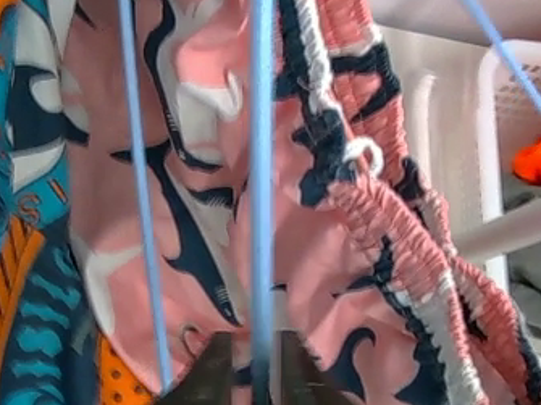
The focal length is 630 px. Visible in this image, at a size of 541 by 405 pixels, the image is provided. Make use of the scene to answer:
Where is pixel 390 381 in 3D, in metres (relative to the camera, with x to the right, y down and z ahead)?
(0.043, 0.065, 0.224)

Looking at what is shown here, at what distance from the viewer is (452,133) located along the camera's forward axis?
59.2 centimetres

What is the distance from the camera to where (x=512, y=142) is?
0.579 meters

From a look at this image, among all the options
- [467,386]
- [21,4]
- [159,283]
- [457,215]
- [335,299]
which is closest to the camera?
[467,386]

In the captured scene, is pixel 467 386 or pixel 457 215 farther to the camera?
pixel 457 215

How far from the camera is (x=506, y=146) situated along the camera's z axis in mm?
578

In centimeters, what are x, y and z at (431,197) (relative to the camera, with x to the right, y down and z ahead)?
(5.6, -0.2, 22.1)

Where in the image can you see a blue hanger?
(260, 118)

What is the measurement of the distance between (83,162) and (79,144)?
0.041ft

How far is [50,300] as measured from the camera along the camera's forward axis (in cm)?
40.1

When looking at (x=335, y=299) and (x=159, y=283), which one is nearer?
(x=335, y=299)

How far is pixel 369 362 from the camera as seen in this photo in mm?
238

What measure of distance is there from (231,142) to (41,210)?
163mm

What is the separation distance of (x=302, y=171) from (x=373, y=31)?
5.6 cm

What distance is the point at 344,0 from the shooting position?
9.10 inches

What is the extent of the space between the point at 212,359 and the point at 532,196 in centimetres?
49.4

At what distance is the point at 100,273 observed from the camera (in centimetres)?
42.5

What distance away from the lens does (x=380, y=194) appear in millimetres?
198
